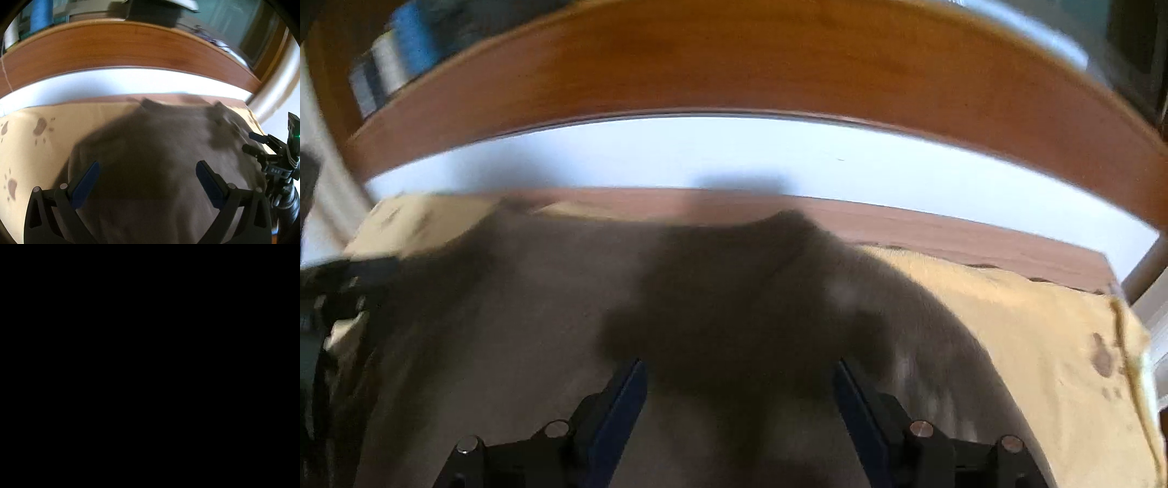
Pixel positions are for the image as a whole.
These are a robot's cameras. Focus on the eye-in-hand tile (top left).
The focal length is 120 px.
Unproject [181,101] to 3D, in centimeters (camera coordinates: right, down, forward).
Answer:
(9.4, -7.5, 31.1)

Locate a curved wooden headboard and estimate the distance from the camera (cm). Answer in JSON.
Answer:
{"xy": [131, 50], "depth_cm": 20.1}

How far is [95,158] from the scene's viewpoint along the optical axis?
0.500ft

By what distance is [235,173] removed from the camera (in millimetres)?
191

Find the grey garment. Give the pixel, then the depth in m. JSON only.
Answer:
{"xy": [159, 150], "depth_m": 0.182}

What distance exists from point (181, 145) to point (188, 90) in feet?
0.795

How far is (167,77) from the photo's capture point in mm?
297

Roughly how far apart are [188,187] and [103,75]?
282 mm

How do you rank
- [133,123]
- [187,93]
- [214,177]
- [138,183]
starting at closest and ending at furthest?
[214,177] → [138,183] → [133,123] → [187,93]

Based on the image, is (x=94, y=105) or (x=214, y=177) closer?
(x=214, y=177)

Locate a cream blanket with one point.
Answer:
[47,142]

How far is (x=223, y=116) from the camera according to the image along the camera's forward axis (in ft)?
0.927

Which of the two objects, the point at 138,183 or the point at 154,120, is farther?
the point at 154,120

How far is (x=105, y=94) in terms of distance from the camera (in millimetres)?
276

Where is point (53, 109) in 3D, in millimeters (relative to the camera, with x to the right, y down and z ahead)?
(-209, -38, 186)

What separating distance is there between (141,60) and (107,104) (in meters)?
0.125

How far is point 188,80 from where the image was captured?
32.6 cm

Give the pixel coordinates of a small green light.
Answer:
[299,135]

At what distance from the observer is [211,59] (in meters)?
0.267

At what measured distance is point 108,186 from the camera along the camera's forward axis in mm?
132

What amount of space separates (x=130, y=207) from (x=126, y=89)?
264 millimetres
